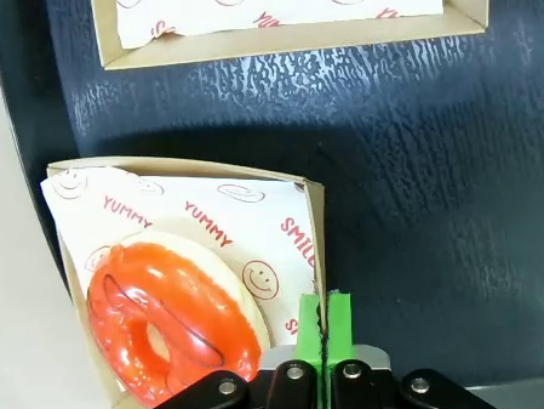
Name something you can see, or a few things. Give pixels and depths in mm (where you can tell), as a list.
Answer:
- black tray [474,142]: 155 mm
- red donut [169,318]

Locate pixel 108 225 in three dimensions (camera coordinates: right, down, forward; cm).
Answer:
(-6.3, 0.8, 16.2)

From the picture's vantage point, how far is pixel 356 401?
0.089 m

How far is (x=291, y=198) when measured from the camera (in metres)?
0.140

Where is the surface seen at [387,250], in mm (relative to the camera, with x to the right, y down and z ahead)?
(49, 20, 183)

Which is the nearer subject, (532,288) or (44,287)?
(532,288)

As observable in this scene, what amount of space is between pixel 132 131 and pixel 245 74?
61mm

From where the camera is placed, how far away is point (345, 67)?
0.158 metres

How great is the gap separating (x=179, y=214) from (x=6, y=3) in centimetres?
13.9

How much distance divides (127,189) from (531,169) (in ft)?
0.506

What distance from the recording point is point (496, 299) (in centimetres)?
17.8

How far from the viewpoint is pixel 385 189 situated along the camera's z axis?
0.566ft

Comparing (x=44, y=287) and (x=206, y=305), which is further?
(x=44, y=287)

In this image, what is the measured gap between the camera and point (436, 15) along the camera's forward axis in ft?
0.409

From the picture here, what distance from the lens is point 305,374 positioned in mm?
101

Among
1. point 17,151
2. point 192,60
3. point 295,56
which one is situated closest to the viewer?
point 192,60

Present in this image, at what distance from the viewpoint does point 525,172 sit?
0.503ft

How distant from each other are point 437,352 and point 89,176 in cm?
17.6
